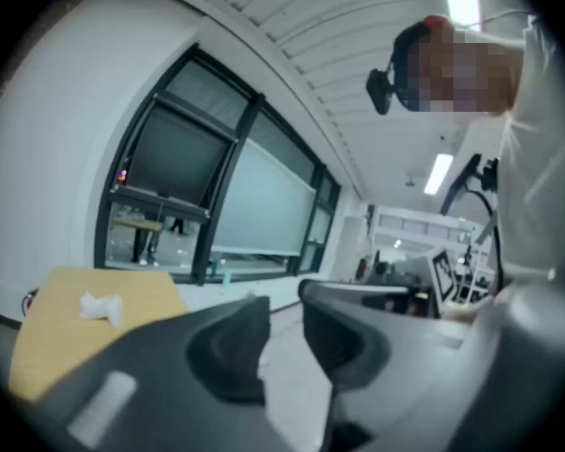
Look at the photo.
- distance camera to the spot at (282, 210): 2.1 m
- distance camera to the spot at (240, 114): 1.4 m
- distance camera to the spot at (288, 196): 2.2 m
- distance camera to the spot at (377, 175): 2.8 m
- distance camera to the spot at (339, 220): 3.2 m
- distance camera to the spot at (268, 108): 1.6 m
